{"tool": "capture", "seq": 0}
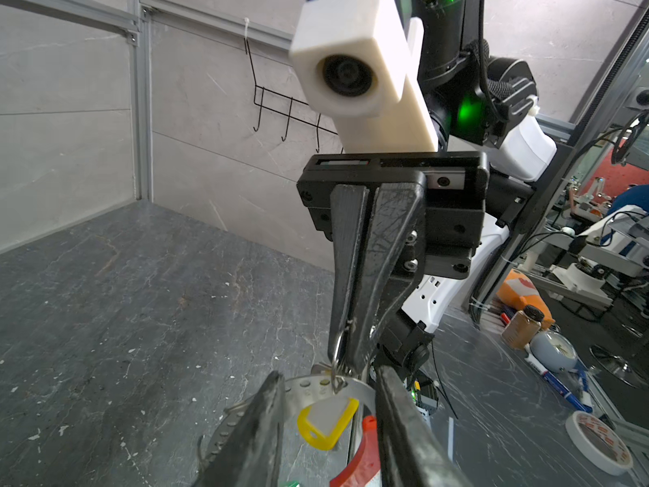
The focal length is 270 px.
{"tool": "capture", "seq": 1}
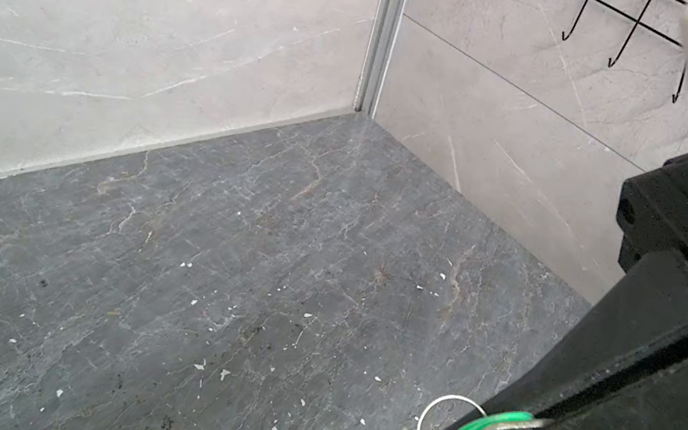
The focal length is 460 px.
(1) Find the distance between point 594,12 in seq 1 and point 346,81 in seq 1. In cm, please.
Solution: approximately 45.3 cm
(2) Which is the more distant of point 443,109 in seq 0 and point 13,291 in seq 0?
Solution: point 13,291 in seq 0
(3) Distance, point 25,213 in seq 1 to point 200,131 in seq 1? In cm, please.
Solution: approximately 26.6 cm
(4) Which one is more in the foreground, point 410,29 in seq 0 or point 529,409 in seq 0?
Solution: point 410,29 in seq 0
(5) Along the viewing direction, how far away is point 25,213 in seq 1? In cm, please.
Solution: approximately 54.9 cm
